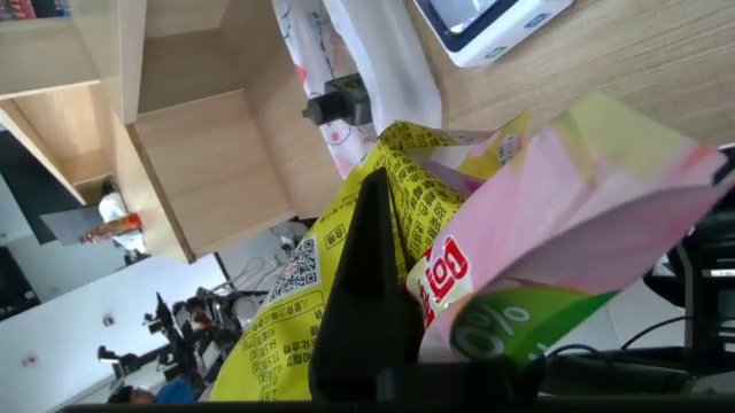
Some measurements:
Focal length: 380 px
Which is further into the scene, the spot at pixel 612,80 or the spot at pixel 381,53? The spot at pixel 381,53
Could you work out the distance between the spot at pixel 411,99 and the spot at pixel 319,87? About 0.137m
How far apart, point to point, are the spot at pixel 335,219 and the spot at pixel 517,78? About 0.304m
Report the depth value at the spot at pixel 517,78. About 0.358m
